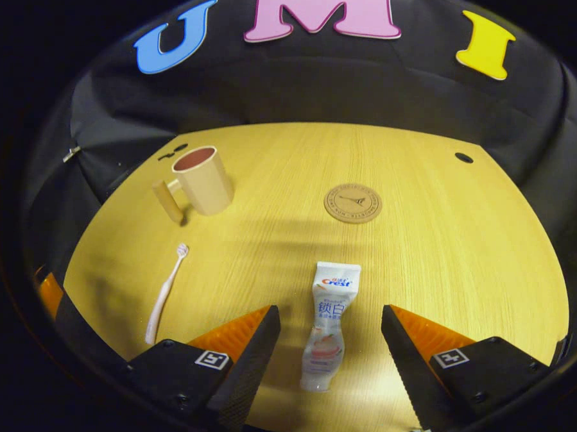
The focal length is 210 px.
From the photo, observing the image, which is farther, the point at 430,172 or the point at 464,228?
the point at 430,172

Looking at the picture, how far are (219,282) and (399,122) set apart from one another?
1.996 feet

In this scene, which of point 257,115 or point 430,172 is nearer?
point 430,172

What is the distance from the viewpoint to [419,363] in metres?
0.055

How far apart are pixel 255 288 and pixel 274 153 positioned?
336 millimetres

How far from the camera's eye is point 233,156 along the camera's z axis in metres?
0.464

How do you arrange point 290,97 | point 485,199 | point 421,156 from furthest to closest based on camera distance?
point 290,97, point 421,156, point 485,199

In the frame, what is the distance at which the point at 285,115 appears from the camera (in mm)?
556

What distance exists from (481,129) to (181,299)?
0.824 meters

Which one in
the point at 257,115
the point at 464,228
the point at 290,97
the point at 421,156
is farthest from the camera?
the point at 257,115

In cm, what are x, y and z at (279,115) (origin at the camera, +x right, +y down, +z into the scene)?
(-3.9, -34.7, 56.0)

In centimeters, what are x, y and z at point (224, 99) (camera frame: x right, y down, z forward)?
(-21.4, -40.6, 52.1)

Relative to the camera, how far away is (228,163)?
44.4 centimetres

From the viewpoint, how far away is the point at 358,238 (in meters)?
0.257

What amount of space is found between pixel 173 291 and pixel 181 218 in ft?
0.393

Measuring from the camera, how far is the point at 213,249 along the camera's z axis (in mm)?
269

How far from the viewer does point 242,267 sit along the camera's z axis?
0.244m

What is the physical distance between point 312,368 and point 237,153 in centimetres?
49.0

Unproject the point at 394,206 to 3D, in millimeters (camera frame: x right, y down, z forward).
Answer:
(165, -18, 291)

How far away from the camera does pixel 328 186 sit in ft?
1.107

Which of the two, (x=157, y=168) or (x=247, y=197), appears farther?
(x=157, y=168)

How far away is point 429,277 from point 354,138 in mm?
409

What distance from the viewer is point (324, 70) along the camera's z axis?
1.263 feet
